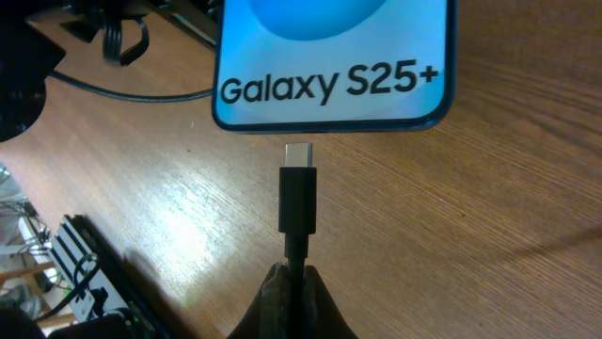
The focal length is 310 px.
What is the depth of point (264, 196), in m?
0.295
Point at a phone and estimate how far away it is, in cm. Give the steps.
Location: (333, 65)
Endpoints: (216, 66), (454, 66)
Size in pixels = 454 − 216 = 238 px
Actual size ≈ 7.5 cm
Depth = focal length × actual size ÷ size in pixels = 310 × 7.5 ÷ 238 = 9.8 cm
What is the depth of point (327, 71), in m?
0.092
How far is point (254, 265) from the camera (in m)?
0.290
